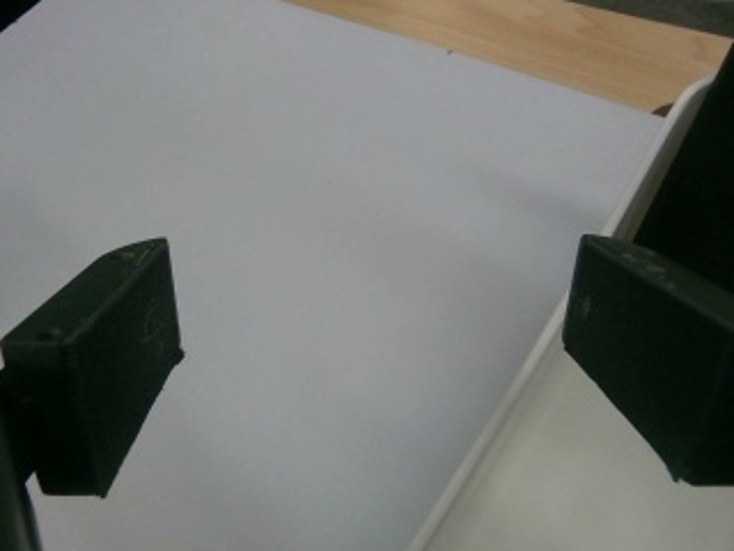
From where the picture was taken, point (x=209, y=324) is about 10.4 inches away.
Comparing point (x=689, y=492) and point (x=65, y=451), the more distant object is point (x=689, y=492).
The distance from the camera to point (x=622, y=79) comes out to 13.0 inches.
As the crow flies, point (x=209, y=324) to point (x=689, y=492) is 8.9 inches.
The segment joining point (x=319, y=515) and point (x=65, y=451) has a length of 6.5 inches.
A string stretched from point (x=166, y=299) to point (x=622, y=79) would measure 13.3 inches.
